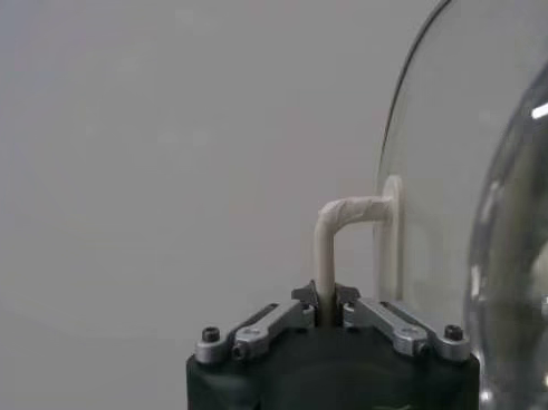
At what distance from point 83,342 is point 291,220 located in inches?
12.87

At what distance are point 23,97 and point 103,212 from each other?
0.212 m

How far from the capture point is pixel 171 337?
51.5cm

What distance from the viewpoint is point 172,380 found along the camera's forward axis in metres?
0.506

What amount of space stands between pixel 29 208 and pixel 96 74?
218mm

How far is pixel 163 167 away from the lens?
1.819 ft

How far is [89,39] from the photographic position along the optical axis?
575mm

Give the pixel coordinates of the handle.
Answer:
[325,247]

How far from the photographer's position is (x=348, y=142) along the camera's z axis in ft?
1.772

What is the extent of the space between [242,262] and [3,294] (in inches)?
12.58

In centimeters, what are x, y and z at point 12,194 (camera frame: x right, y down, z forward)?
(-36.4, -1.5, 53.8)

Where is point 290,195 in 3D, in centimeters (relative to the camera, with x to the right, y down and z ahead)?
(2.5, -1.4, 54.0)

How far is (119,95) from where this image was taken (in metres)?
0.567

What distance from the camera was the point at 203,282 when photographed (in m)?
0.530

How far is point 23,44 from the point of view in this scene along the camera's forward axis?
577 mm
